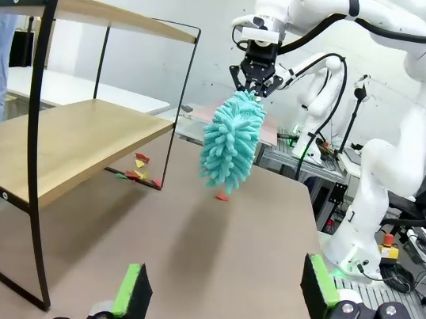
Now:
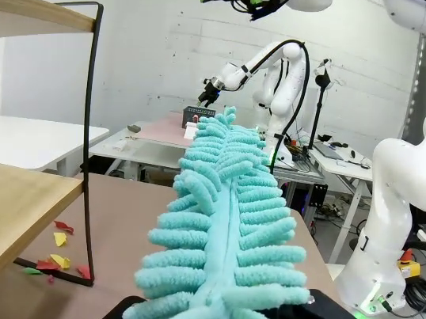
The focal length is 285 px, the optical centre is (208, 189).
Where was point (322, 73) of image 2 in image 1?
[361, 86]
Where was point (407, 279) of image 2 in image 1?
[384, 258]
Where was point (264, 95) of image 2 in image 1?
[307, 97]
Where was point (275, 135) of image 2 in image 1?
[308, 133]
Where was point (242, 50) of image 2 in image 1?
[296, 54]
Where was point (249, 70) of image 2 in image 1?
[294, 74]
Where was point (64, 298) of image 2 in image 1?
[142, 192]
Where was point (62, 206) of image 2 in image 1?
[164, 131]
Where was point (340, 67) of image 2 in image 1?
[383, 84]
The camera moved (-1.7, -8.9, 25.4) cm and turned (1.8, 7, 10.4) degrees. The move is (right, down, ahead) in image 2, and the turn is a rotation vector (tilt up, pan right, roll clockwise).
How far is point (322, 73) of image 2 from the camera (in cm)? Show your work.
Same point in image 1: (361, 86)
Lens distortion: too large to triangulate
Estimated depth ≈ 177.3 cm
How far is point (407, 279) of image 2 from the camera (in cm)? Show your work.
Same point in image 1: (384, 258)
Lens distortion: too large to triangulate
Estimated depth ≈ 63.8 cm
